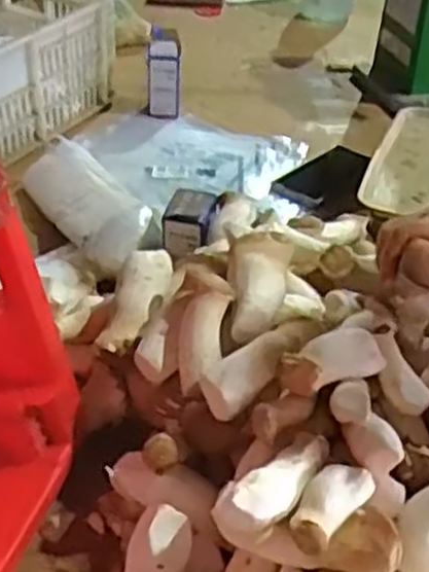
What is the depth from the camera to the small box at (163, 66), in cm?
123.7
